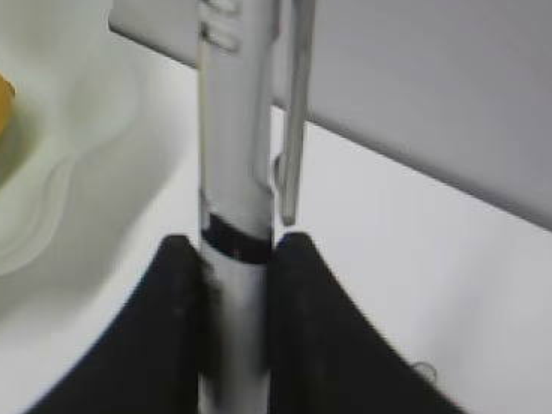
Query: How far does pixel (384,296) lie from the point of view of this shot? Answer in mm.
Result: 308
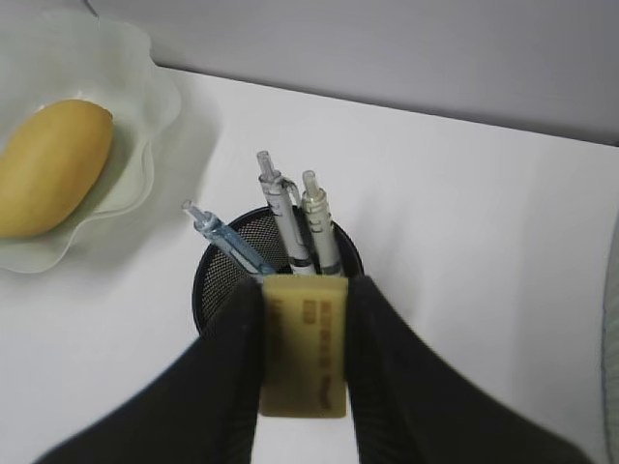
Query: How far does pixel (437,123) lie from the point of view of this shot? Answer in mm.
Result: 346
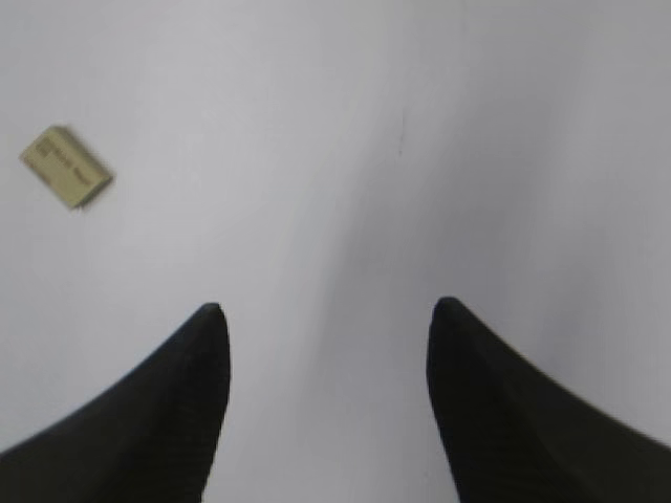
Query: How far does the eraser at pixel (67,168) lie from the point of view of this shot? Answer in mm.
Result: 227
